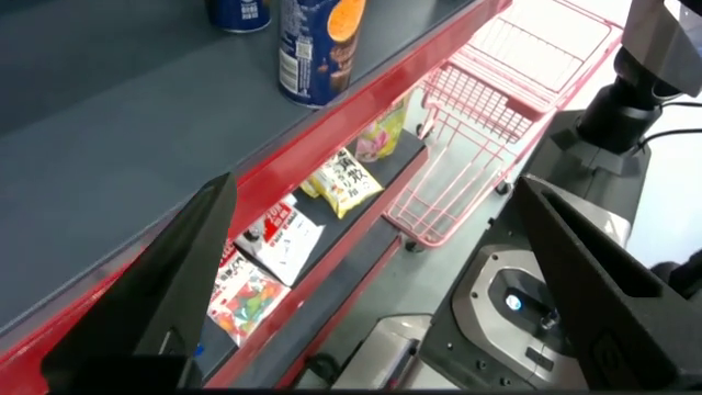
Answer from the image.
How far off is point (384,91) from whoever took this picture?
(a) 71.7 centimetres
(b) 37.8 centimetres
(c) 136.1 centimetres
(b)
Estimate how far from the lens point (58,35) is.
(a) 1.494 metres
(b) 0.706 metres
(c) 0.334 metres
(c)
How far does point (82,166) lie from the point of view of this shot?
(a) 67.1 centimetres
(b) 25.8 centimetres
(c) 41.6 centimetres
(b)
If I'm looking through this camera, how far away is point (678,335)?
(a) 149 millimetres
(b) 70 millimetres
(b)
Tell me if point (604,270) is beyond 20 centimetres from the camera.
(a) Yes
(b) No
(b)
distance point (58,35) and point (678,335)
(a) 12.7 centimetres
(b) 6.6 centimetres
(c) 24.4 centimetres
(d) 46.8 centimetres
(d)
